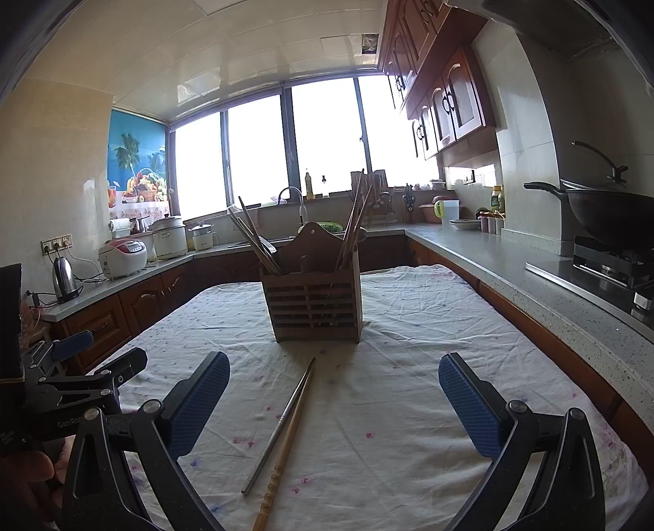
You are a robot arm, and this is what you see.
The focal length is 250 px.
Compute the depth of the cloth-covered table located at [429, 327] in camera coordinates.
around 39.2 cm
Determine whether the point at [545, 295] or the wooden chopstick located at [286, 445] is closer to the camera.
the wooden chopstick located at [286, 445]
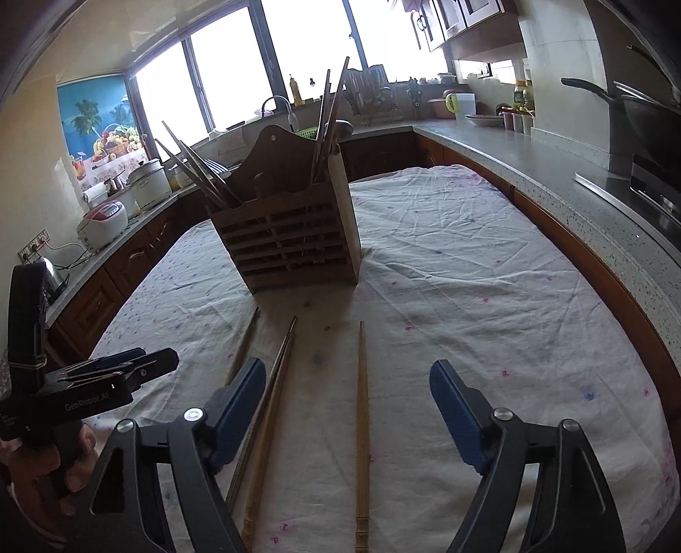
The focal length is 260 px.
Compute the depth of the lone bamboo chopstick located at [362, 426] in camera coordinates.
around 16.6 cm
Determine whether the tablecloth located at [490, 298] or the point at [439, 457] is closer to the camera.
the point at [439, 457]
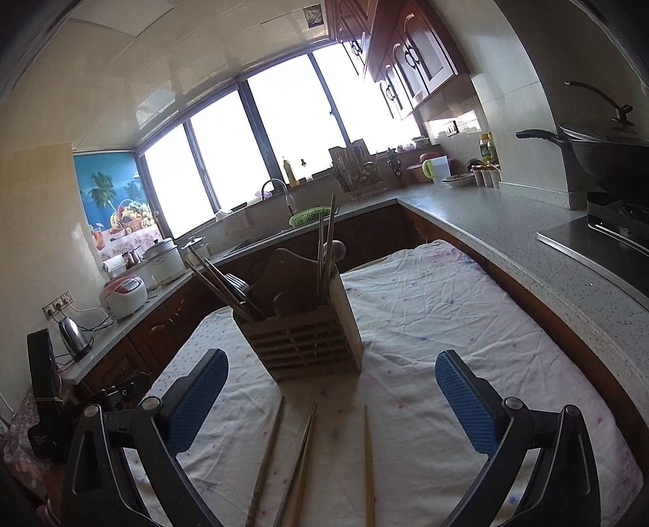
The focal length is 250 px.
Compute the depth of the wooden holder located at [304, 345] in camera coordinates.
around 32.6 cm
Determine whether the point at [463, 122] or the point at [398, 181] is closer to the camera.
the point at [463, 122]
